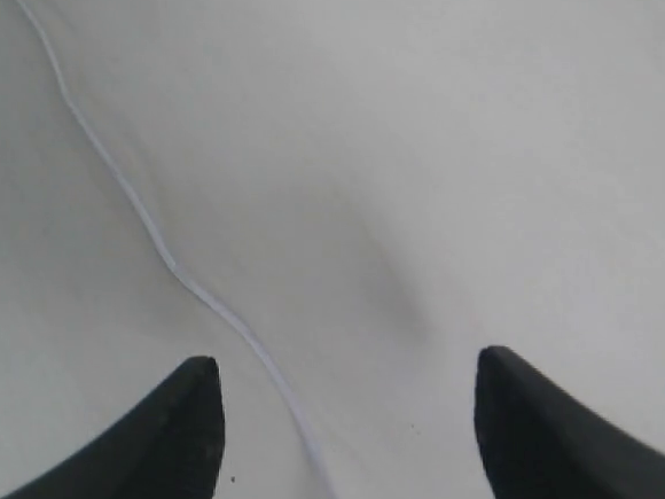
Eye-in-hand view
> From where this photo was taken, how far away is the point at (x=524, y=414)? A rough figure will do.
Maybe 9 cm.
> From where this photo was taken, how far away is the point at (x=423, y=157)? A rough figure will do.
Maybe 18 cm.
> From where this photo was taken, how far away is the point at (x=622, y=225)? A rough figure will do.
Maybe 16 cm.
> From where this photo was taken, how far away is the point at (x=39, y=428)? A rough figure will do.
Maybe 15 cm.
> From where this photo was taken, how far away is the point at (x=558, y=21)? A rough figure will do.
Maybe 19 cm.
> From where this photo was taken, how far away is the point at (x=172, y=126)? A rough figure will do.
Maybe 19 cm.
